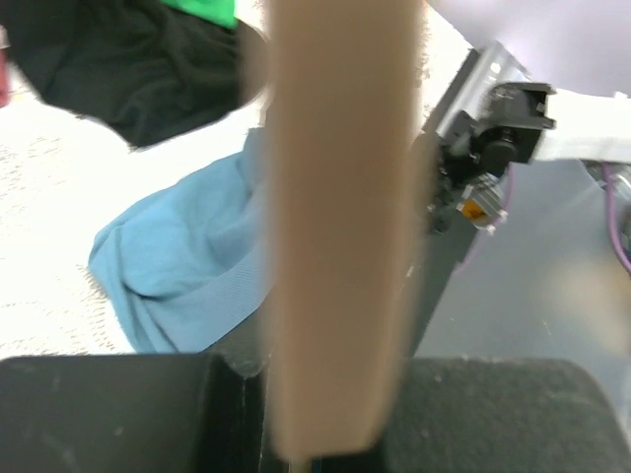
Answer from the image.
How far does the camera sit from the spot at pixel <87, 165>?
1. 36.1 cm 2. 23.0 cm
1
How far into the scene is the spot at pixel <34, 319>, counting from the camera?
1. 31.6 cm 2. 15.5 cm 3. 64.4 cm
1
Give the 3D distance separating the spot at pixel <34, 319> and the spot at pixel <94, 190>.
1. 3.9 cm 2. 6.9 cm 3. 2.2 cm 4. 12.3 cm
4
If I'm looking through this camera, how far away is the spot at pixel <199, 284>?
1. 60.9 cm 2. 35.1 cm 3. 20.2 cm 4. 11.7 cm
2
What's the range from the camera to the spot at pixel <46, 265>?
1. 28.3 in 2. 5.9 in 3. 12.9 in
3
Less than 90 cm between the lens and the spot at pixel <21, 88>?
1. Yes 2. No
1
